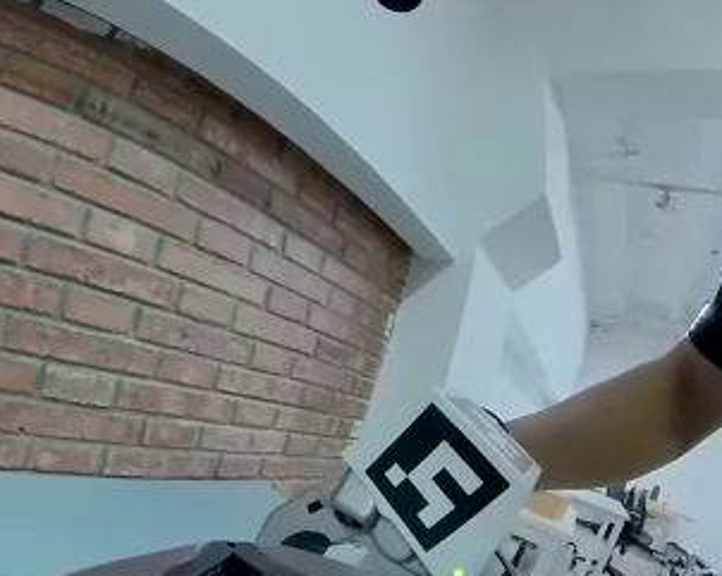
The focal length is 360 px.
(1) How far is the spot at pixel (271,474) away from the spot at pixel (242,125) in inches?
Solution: 28.9 inches
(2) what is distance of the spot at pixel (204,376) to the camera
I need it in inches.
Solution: 22.9 inches
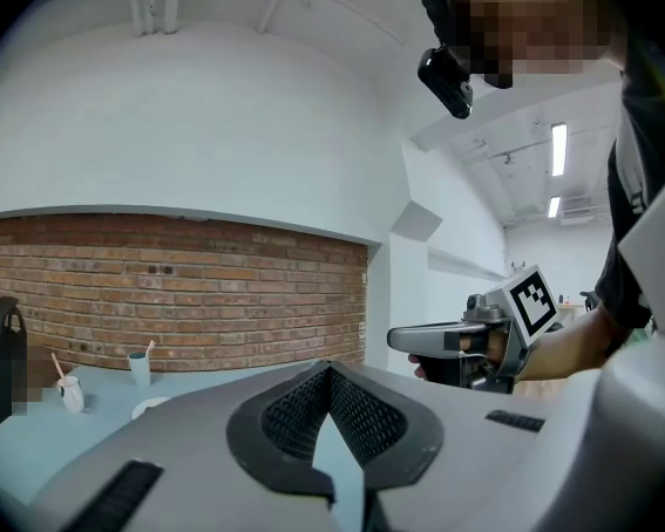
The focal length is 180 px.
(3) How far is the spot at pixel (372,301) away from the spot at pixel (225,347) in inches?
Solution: 33.6 inches
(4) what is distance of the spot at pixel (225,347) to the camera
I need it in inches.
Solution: 26.5 inches
